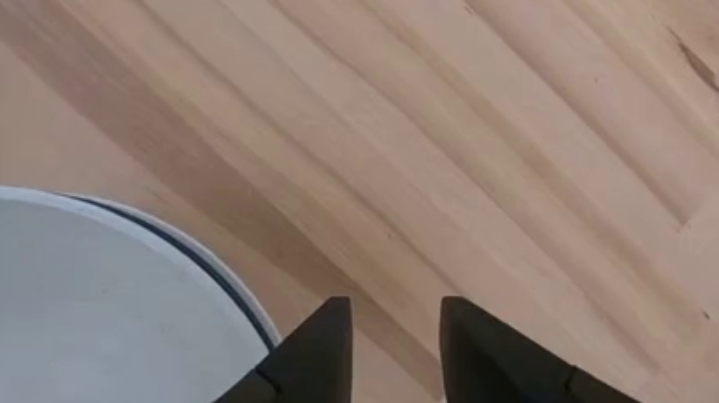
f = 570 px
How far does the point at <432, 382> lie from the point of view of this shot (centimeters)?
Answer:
24.3 cm
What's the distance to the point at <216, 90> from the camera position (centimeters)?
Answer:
24.1 cm
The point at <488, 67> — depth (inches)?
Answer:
9.7 in
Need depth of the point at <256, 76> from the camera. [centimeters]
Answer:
24.2 cm
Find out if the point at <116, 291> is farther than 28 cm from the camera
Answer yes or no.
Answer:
no
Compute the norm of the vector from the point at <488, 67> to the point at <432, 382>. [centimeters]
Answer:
13.8 cm
